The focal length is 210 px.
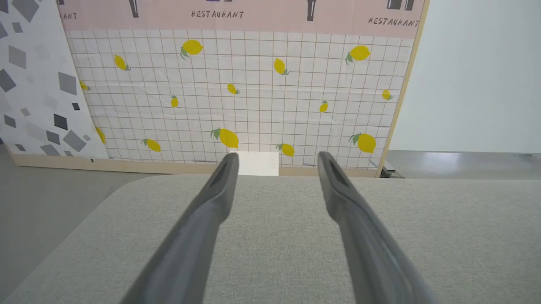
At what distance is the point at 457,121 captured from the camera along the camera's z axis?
1028mm

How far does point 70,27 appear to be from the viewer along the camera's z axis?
712 mm

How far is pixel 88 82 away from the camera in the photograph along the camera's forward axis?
2.643ft

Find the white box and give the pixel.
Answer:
[255, 164]

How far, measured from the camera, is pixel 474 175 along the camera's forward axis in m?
0.99

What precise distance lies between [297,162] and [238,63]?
1.600 ft

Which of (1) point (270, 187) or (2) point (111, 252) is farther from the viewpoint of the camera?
(1) point (270, 187)

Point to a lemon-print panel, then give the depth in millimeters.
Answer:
(253, 92), 813 millimeters

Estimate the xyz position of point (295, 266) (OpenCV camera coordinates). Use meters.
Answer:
(0.030, 0.140, 0.234)

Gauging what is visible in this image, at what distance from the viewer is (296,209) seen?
0.32 meters

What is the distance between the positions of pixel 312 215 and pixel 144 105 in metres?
0.84

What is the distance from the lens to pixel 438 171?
105.3cm

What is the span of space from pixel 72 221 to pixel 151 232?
76.5 cm

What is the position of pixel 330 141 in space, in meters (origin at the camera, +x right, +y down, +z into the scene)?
(0.263, -0.013, 0.895)

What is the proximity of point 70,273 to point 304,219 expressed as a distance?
11.64 inches

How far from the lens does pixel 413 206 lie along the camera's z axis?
0.32m

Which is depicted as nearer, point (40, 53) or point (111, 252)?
point (111, 252)

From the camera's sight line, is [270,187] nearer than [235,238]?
No

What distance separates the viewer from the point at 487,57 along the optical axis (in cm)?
88.4
